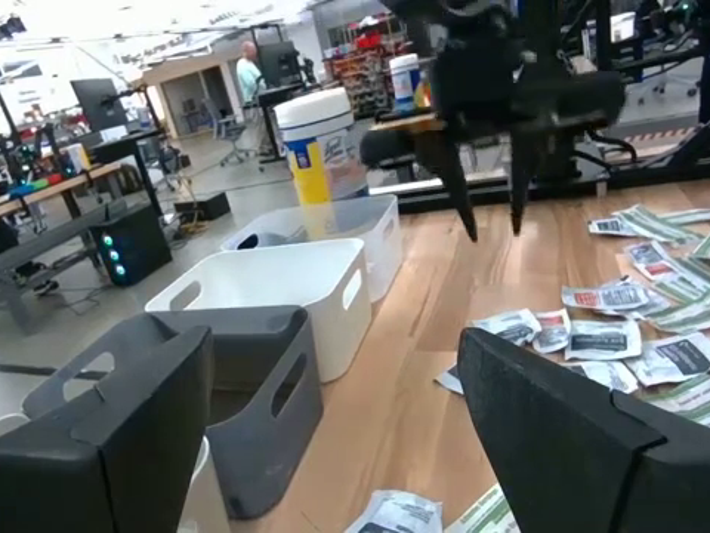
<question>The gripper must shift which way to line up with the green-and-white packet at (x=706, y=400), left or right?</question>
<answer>right</answer>
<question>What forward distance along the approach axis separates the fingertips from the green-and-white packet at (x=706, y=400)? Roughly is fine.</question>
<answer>about 15cm</answer>
